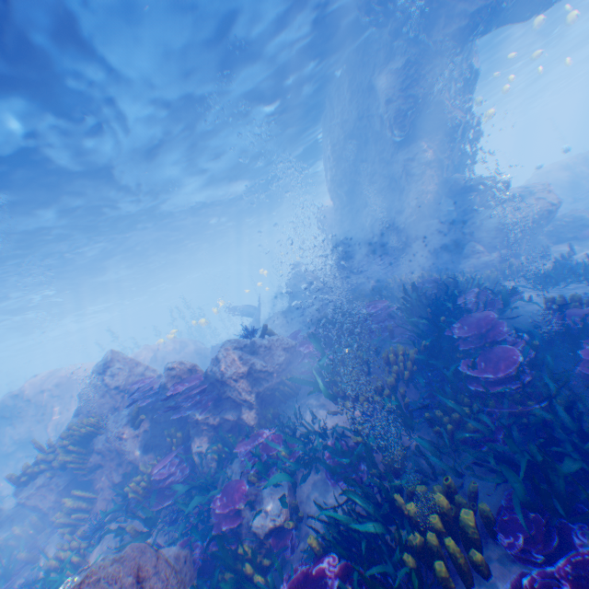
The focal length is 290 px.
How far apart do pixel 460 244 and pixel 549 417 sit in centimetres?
1159

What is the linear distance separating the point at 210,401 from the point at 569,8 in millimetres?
33820

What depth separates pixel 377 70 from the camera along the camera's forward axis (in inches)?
543

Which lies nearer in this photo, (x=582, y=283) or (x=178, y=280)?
(x=582, y=283)

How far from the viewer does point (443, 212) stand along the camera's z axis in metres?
17.3

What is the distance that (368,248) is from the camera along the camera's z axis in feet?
64.7

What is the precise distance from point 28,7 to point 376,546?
42.6 feet

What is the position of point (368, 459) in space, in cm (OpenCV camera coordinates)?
(141, 314, 559)

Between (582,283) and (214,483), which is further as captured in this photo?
(582,283)

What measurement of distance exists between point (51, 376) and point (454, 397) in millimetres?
20856

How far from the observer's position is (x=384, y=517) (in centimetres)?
449

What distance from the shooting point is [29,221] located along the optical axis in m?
15.2

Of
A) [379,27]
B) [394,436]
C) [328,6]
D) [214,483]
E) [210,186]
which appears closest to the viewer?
[394,436]

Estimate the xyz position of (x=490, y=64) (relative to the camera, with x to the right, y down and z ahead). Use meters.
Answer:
(15.76, -18.51, 23.73)

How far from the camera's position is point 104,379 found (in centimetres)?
1047

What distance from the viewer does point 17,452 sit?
626 inches

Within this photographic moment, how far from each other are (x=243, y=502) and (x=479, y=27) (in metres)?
18.0

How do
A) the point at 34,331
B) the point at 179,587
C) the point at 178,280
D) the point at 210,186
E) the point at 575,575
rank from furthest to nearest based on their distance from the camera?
the point at 178,280 > the point at 34,331 > the point at 210,186 > the point at 179,587 > the point at 575,575

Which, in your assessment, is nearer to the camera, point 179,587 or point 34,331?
point 179,587

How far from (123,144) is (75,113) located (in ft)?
8.49

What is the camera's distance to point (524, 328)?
7.69m

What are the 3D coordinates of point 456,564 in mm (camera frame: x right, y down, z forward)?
(1929, 3226, 3518)

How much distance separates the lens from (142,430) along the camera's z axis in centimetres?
868
